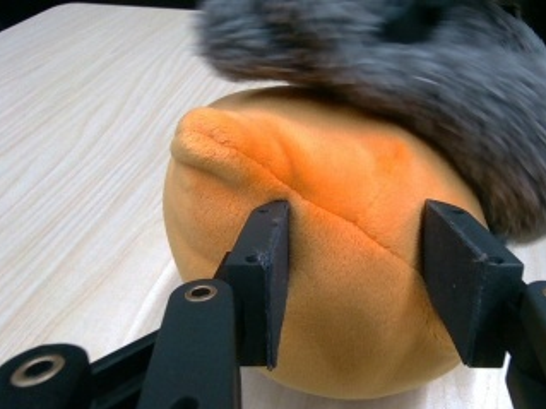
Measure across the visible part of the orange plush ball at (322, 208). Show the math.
Real size ≈ 8.5 cm
Edges: (292, 387), (340, 111)
Size in pixels = √((340 − 292)² + (387 − 111)²) = 280 px
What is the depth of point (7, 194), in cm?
24.8
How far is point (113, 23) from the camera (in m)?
0.451
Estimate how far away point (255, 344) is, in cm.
7.3
